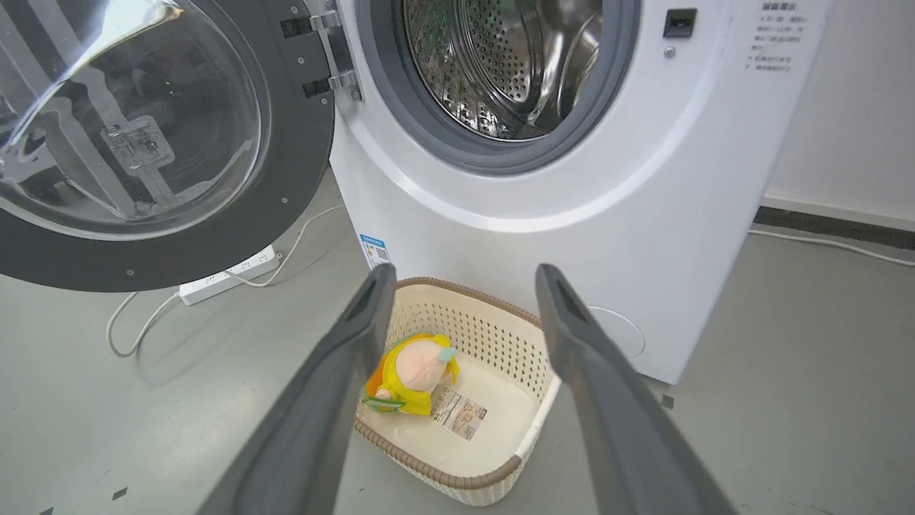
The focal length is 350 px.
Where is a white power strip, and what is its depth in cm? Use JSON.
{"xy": [259, 267], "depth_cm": 90.3}
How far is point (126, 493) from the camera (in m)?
0.507
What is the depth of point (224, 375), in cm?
66.4
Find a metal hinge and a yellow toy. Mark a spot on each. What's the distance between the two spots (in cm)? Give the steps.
Metal hinge: pixel (325, 22), depth ≈ 45.7 cm
Yellow toy: pixel (417, 365), depth ≈ 46.0 cm
Difference across the image ≈ 46.6 cm
Depth difference = 46.0 − 45.7 = 0.3 cm
Total distance = √(difference across the image² + depth difference²) = √(46.6² + 0.3²) = 46.6 cm
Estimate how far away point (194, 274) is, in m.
0.478
